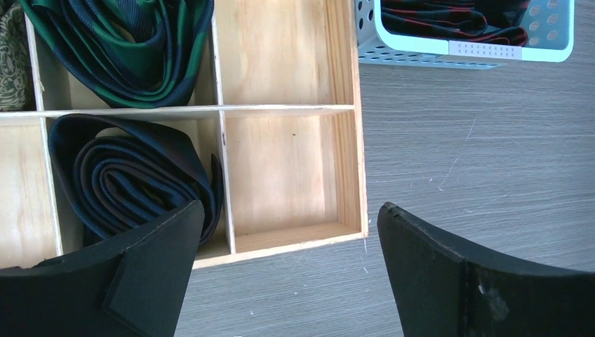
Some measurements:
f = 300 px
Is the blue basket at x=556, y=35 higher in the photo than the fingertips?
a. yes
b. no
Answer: a. yes
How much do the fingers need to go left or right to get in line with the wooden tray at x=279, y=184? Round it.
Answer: 1 centimeter to the left.
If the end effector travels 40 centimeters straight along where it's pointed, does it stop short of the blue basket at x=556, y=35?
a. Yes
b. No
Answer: b. No
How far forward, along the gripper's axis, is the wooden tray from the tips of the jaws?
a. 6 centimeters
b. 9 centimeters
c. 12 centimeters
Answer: b. 9 centimeters
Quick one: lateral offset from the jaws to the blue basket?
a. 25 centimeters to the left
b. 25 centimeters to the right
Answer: b. 25 centimeters to the right
